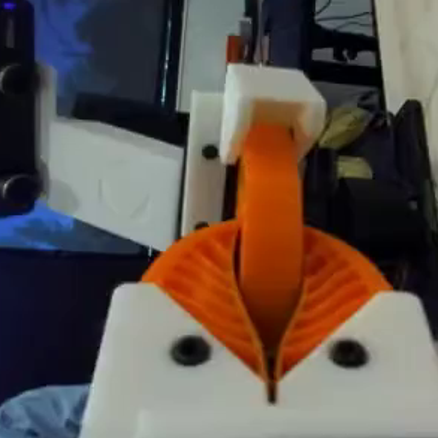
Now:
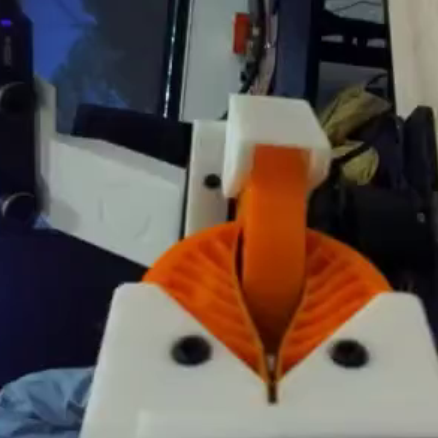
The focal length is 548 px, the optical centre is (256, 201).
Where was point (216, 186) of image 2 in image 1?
[213, 157]
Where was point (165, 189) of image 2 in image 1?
[163, 164]
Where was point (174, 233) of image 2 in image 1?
[172, 213]
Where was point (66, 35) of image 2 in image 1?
[61, 58]
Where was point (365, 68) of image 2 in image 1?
[356, 86]
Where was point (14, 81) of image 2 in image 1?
[16, 63]
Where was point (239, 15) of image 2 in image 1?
[231, 37]
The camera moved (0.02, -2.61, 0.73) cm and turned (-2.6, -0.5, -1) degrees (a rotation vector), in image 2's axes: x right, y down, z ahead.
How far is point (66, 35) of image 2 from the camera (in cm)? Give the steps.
Same point in image 1: (61, 58)
Lens distortion: small
Corrected for the turn = (61, 58) rotated by (2.6, 0.5, 1) degrees = (67, 28)
Shift in y = 28 − 35 = -7 px, too small to triangulate
Estimated depth ≈ 236.5 cm
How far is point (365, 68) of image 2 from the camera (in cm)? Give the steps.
Same point in image 1: (356, 86)
Lens distortion: small
Corrected for the turn = (356, 86) rotated by (2.6, 0.5, 1) degrees = (364, 61)
Shift in y = 61 − 68 = -7 px, too small to triangulate
Estimated depth ≈ 242.8 cm
